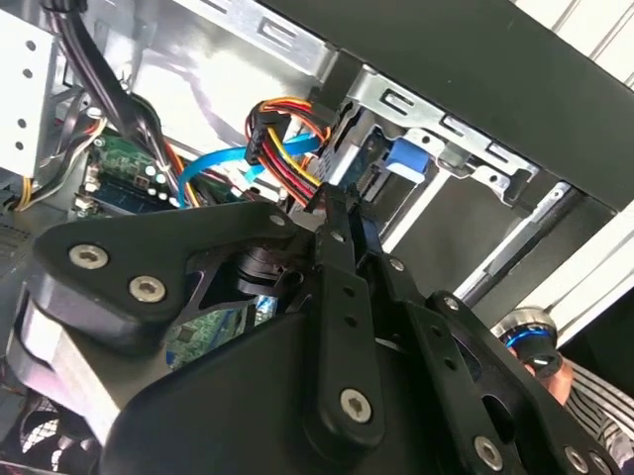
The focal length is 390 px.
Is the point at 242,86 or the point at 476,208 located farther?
the point at 242,86

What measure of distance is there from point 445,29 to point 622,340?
0.674 meters

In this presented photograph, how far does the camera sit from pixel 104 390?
61 mm

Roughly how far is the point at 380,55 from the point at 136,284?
10.2 centimetres

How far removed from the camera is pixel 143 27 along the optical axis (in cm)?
22.3

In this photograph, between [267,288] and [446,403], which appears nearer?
[446,403]

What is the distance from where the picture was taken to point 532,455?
82 millimetres

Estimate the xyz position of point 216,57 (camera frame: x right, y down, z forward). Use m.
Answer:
(-0.072, -0.130, 0.286)

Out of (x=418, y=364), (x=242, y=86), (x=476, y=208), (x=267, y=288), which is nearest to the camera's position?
(x=418, y=364)

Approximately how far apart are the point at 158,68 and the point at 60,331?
274mm

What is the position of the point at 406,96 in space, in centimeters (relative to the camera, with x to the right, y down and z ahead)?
(3.2, -4.8, 13.6)

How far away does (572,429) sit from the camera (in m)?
0.086

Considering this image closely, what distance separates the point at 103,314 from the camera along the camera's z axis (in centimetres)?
6.4

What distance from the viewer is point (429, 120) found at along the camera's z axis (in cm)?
14.2

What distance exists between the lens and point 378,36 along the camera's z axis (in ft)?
0.404

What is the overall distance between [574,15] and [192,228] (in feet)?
1.061

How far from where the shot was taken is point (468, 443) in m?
0.066

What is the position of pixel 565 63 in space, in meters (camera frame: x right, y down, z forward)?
(0.082, -0.056, 0.127)

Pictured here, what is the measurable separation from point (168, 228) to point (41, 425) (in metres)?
0.350

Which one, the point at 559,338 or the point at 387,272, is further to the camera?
the point at 559,338

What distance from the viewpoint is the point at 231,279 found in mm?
106

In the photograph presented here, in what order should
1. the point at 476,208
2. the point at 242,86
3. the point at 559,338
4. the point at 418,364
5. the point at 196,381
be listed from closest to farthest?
1. the point at 196,381
2. the point at 418,364
3. the point at 476,208
4. the point at 242,86
5. the point at 559,338

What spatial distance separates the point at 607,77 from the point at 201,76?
25.4cm
